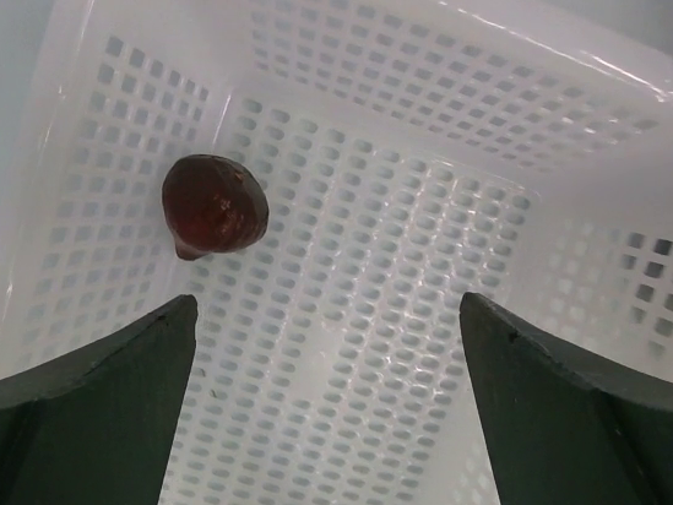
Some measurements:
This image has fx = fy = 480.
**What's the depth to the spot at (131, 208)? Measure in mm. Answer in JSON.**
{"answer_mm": 216}

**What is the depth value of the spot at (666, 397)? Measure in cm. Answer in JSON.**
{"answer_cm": 7.1}

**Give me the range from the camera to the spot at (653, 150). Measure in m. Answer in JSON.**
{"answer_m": 0.187}

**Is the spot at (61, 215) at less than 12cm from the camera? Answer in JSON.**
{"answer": false}

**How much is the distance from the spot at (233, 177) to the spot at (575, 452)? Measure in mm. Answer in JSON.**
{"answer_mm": 177}

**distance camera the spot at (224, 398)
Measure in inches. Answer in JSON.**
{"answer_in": 10.9}

